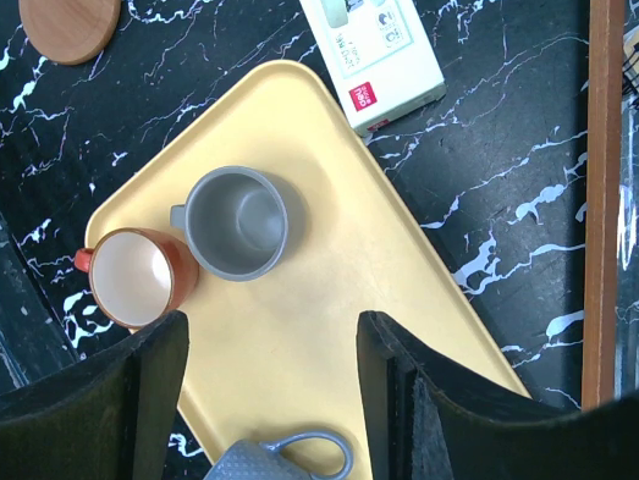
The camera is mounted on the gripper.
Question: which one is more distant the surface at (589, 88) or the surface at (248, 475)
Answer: The surface at (248, 475).

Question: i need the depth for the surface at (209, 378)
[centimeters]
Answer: 35.1 cm.

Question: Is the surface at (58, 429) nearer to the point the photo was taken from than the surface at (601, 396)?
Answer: Yep.

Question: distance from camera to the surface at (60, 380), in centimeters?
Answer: 8.4 cm.

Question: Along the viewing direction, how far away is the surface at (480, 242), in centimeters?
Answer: 29.0 cm.

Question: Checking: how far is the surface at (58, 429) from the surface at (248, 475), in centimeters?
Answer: 26.9 cm.

